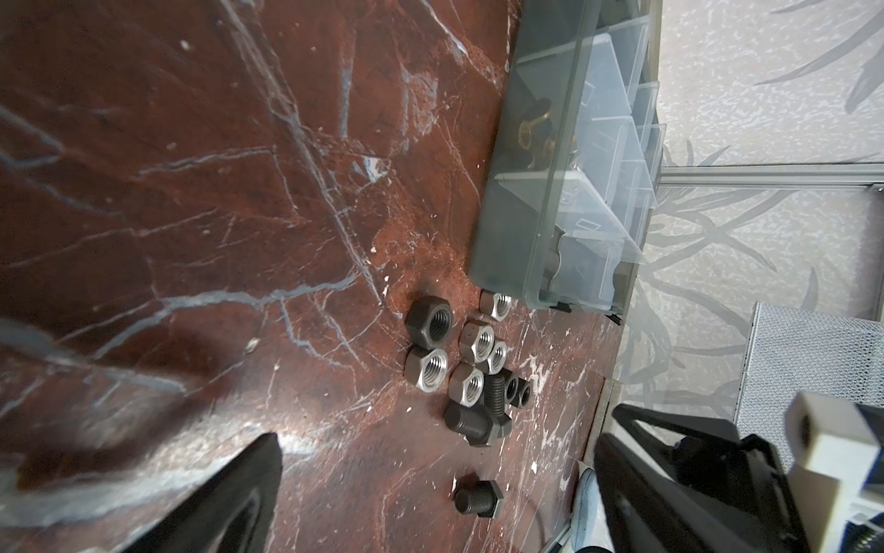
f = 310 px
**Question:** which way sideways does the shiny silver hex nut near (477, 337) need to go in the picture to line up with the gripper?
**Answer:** left

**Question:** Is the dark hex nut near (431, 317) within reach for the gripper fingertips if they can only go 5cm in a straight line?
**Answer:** no

